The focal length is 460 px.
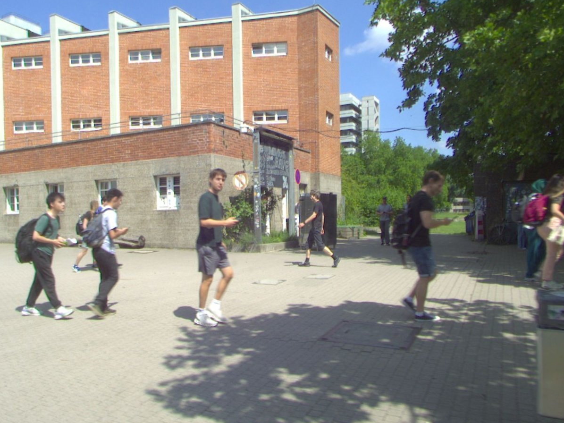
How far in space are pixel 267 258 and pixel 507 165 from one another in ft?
35.1

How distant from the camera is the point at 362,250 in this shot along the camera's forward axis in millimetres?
15993

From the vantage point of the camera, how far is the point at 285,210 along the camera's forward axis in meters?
21.6

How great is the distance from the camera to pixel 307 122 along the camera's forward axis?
23.8 m

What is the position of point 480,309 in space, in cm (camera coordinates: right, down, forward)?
(259, 124, 651)

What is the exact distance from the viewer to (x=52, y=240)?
20.1 ft

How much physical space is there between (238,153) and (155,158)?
301 centimetres

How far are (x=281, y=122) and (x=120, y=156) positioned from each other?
9.66 meters

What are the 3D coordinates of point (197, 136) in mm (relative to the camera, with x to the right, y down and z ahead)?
(-2847, -2420, 15417)

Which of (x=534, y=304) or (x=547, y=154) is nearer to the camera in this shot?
(x=534, y=304)

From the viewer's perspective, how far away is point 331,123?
84.7ft

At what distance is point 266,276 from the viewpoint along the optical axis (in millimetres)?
9602

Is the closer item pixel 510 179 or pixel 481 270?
pixel 481 270

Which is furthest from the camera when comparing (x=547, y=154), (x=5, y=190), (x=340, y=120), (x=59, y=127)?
(x=340, y=120)

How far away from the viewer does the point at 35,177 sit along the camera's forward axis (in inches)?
742

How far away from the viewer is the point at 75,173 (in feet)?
58.5

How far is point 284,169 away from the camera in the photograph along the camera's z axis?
55.8 ft

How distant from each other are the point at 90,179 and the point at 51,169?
2.38 m

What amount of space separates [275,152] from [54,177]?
9473 millimetres

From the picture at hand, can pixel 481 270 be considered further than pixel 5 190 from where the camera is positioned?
No

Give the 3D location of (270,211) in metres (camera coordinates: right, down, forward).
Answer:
(-0.48, -0.02, 17.51)

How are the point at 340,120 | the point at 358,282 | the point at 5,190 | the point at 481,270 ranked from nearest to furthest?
the point at 358,282
the point at 481,270
the point at 5,190
the point at 340,120

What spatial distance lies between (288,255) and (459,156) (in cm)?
1613
